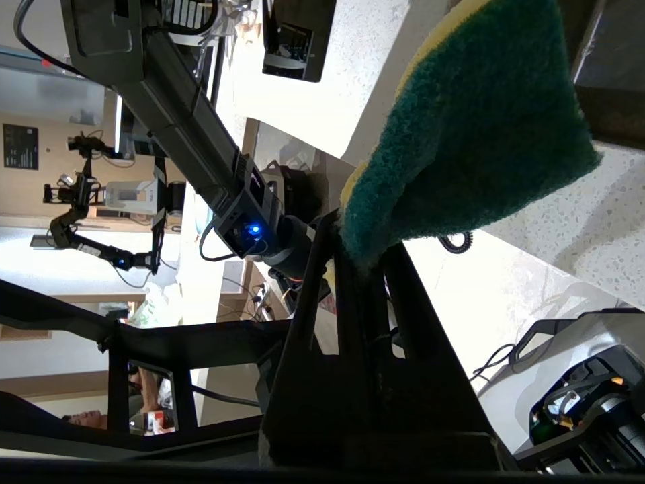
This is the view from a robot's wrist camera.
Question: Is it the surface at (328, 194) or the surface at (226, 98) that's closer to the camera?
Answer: surface at (226, 98)

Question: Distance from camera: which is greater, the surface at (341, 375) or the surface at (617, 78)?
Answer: surface at (617, 78)

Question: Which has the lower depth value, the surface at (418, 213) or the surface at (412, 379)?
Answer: surface at (412, 379)

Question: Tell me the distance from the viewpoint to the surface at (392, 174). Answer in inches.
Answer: 4.1

